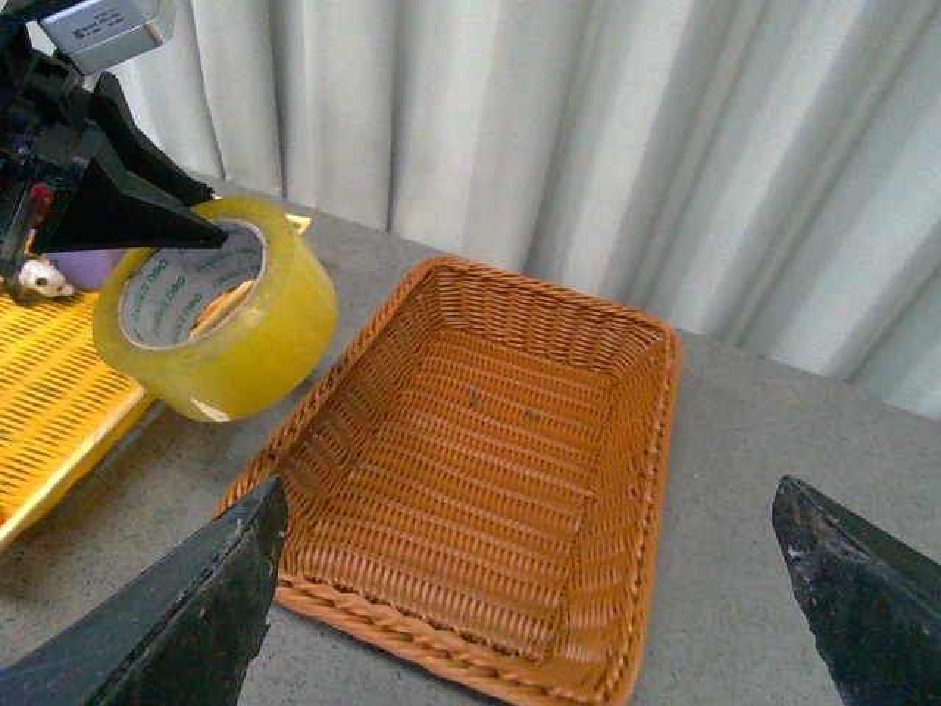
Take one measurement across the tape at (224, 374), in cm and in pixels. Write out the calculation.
Physical size: about 10.2 cm
Opposite edges: (132, 376), (310, 251)
Apparent size = sqrt((310 - 132)^2 + (376 - 251)^2) = 218 px
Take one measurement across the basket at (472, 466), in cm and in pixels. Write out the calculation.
Physical size: about 24.1 cm
Opposite edges: (289, 419), (657, 531)
Apparent size = sqrt((657 - 289)^2 + (531 - 419)^2) = 385 px
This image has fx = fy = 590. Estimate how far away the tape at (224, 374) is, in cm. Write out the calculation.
Depth = focal length * physical size / apparent size = 590 * 10.2 / 218 = 27.6 cm
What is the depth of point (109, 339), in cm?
27.8
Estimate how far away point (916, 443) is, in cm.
55.4
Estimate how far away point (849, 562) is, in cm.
8.2
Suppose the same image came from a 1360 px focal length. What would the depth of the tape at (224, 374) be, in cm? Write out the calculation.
Depth = focal length * physical size / apparent size = 1360 * 10.2 / 218 = 63.6 cm
